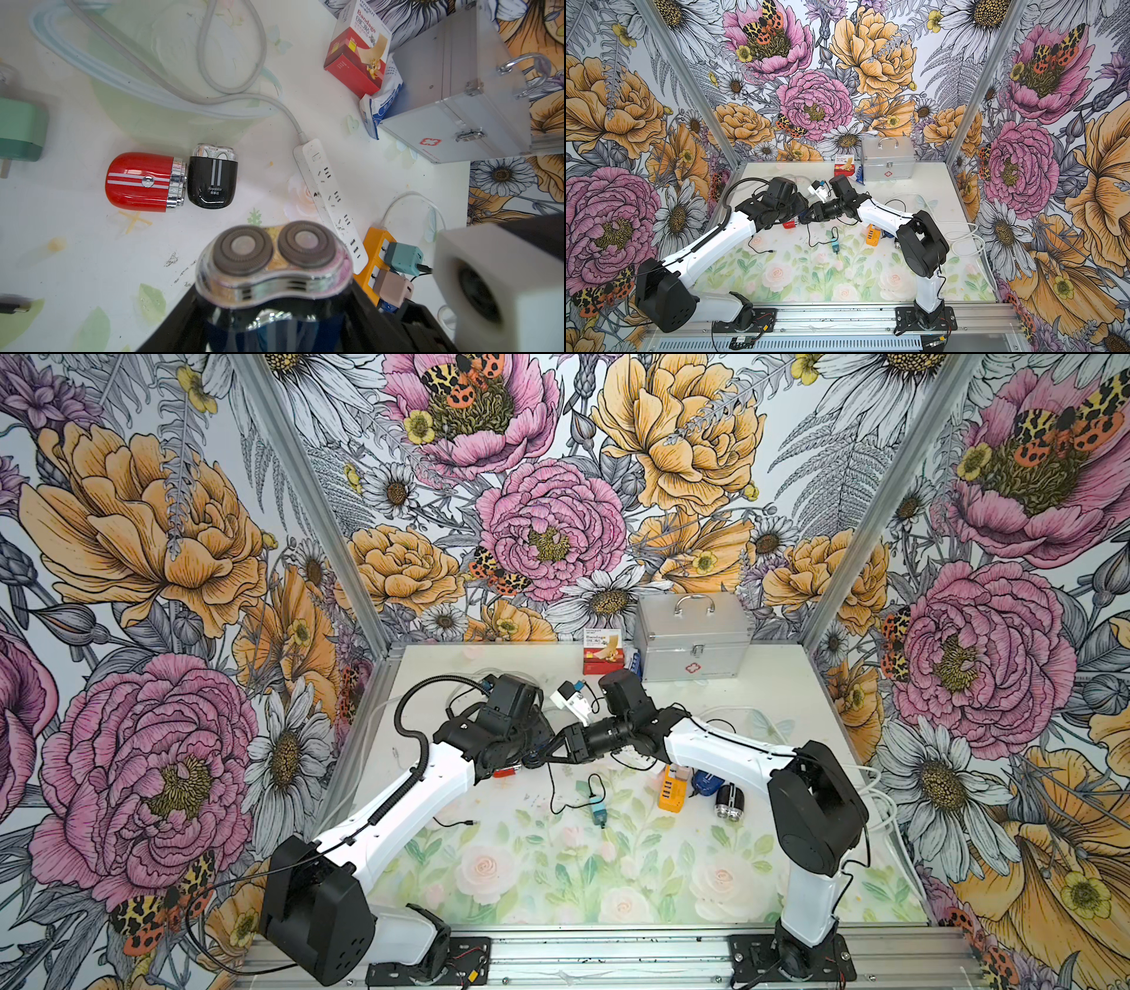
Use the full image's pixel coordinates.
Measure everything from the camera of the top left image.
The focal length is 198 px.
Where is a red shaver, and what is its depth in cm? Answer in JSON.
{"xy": [144, 182], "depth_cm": 19.5}
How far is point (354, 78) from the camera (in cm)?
36.1
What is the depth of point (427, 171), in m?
0.507
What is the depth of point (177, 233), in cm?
23.3
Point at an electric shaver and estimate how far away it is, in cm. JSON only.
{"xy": [275, 267], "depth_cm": 6.5}
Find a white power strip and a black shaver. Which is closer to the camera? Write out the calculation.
White power strip: pixel (329, 201), depth ≈ 31.3 cm
Black shaver: pixel (212, 180), depth ≈ 22.4 cm
Compare the depths: 22.4 < 31.3
Answer: black shaver
